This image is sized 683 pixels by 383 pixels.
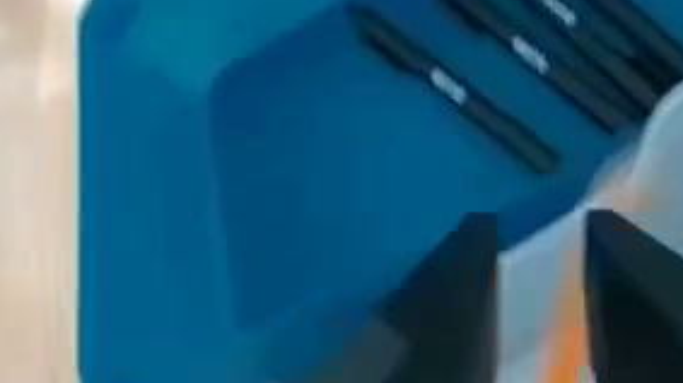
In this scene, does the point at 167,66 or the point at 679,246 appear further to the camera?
the point at 167,66

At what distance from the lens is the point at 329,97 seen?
1.086ft

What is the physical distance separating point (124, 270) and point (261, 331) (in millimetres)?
80

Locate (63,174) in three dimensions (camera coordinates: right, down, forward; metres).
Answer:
(-0.134, -0.010, 0.411)

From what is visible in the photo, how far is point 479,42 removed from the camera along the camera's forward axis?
0.300 metres

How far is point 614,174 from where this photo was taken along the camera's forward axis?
0.609ft

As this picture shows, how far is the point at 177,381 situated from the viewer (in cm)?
22.7

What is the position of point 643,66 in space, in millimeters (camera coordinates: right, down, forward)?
(104, -43, 255)

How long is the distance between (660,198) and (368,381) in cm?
14.6

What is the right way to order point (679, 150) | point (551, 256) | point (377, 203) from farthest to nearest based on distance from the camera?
point (377, 203), point (551, 256), point (679, 150)

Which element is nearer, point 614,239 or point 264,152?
point 614,239

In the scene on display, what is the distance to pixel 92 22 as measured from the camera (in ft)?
1.091

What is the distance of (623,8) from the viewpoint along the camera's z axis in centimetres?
26.6

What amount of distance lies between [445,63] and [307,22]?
0.080 m

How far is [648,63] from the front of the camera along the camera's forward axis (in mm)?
255

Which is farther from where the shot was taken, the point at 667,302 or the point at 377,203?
the point at 377,203

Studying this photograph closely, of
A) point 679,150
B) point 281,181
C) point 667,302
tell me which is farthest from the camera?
point 281,181

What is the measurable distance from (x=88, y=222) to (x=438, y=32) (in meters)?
0.148

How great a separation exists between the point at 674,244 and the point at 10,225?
0.327m

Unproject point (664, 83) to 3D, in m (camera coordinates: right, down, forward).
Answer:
(0.109, -0.036, 0.249)

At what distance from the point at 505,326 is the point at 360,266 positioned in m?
0.078

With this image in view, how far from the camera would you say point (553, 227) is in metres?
0.195

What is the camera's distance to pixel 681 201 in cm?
18.9
